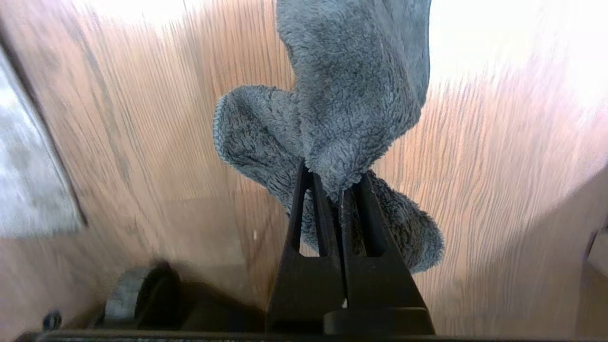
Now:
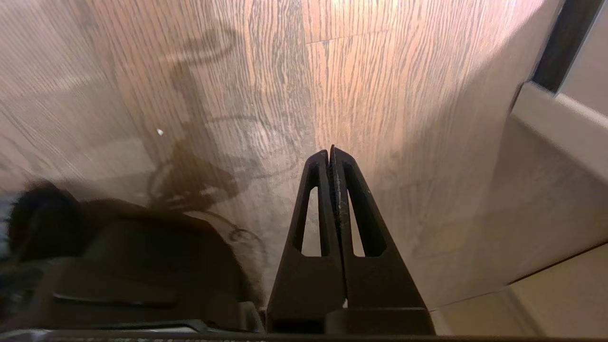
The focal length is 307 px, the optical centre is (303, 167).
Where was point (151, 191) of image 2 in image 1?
[236, 282]
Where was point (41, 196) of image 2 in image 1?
[160, 273]
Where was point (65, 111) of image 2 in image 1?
[194, 213]
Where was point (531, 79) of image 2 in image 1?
[605, 228]
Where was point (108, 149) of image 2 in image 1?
[214, 244]
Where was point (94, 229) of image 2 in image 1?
[186, 306]
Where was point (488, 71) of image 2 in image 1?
[555, 218]
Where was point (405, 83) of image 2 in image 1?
[469, 220]
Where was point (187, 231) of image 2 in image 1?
[257, 323]
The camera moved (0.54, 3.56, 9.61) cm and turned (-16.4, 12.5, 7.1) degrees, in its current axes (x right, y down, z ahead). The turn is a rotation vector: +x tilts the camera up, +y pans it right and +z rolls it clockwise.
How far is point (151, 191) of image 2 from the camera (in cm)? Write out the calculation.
In image 1: (236, 282)
Lens distortion: small
With the camera's turn undone = (236, 282) rotated by (16.4, -12.5, -7.1) degrees = (178, 205)
Shift in x = 178 - 151 = 27 px
Pixels from centre = 178 - 303 = -125 px
Depth = (focal length * move right - pixels from centre * move ahead) / shift = (307 * 0.54 - (-125) * 9.61) / 27 = (165.78 - (-1201.25)) / 27 = 1367.03 / 27 = 50.6 cm
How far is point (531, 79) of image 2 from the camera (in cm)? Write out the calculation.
In image 1: (605, 228)
Lens distortion: too large to triangulate
Depth by eye ≈ 50.6 cm
